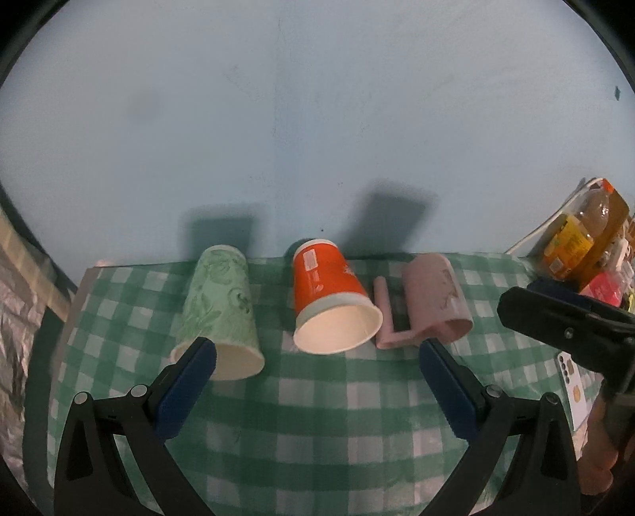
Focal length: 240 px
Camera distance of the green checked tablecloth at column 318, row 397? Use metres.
0.222 m
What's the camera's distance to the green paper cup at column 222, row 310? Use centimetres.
19.4 cm
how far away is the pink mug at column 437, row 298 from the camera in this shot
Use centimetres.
23.2 cm
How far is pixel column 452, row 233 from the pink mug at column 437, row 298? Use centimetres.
15.4 cm
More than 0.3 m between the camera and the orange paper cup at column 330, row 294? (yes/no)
no
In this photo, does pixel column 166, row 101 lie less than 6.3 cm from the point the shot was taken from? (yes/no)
no
